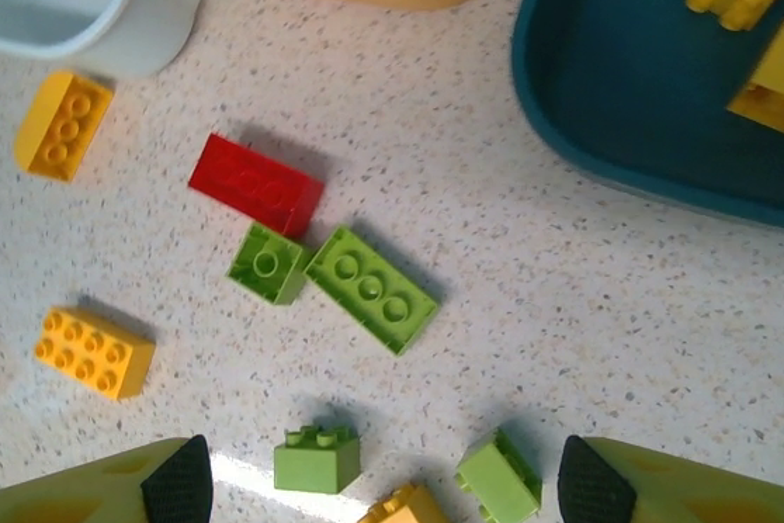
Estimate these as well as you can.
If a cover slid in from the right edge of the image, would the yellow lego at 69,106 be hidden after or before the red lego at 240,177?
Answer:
after
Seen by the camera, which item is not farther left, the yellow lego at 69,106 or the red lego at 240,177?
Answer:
the red lego
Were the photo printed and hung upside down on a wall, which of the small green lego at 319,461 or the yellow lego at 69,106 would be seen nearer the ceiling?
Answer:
the small green lego
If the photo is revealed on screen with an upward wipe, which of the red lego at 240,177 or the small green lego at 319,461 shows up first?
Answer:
the small green lego
